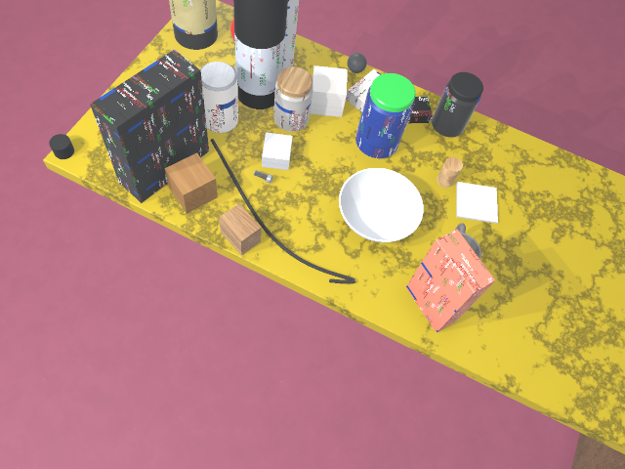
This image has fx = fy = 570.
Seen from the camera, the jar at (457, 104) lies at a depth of 102.3 centimetres.
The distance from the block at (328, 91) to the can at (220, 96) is 20.6 centimetres.
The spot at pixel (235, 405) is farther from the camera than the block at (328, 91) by 66.9 centimetres.
